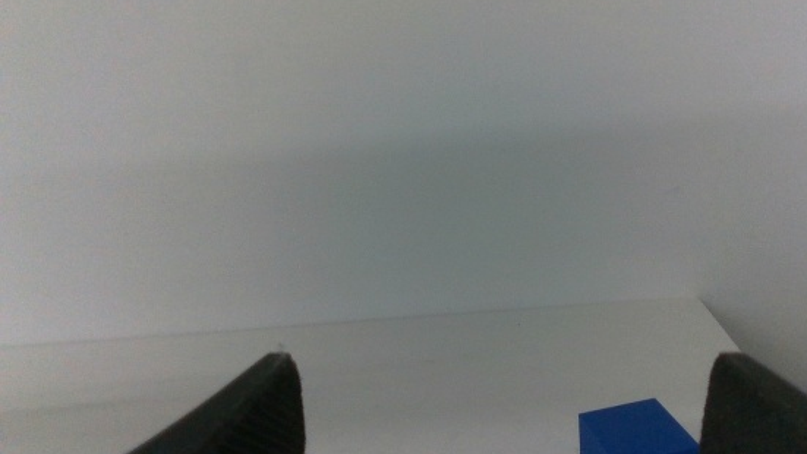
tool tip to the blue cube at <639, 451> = 24.7 cm
